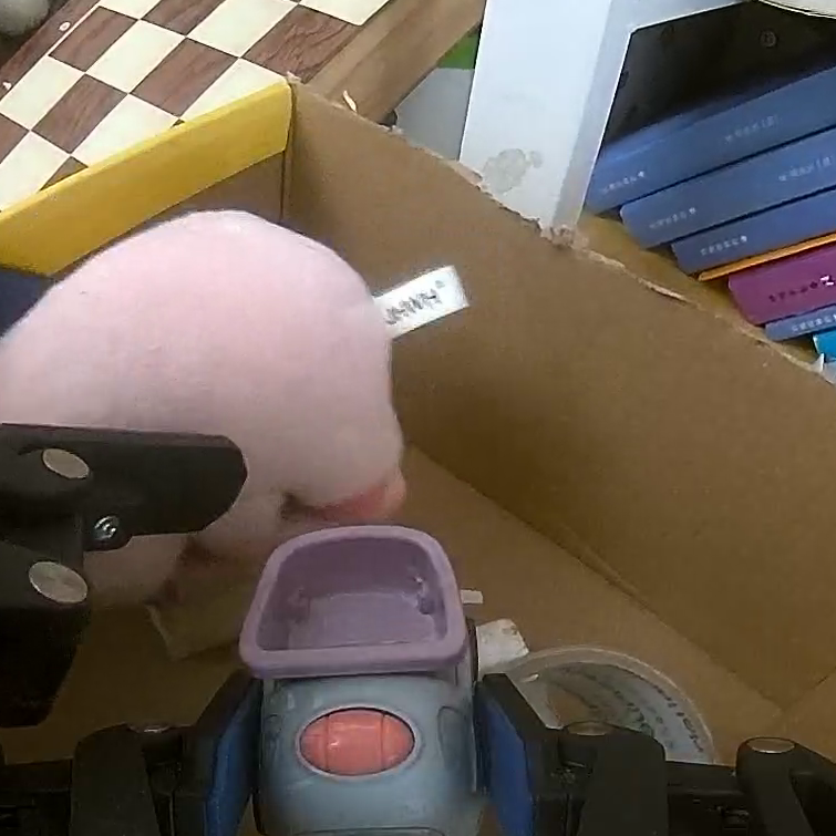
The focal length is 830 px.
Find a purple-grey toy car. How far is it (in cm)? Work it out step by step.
Position in the image: (360, 745)
Opposite edges: (264, 708), (471, 695)
Size in the image = sqrt((471 - 264)^2 + (708 - 695)^2) = 207 px
Actual size: about 3.0 cm
Distance from the camera = focal length * actual size / size in the image = 830 * 3.0 / 207 = 12.0 cm
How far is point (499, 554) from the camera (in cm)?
27.5
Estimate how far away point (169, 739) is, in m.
0.097
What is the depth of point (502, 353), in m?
0.240
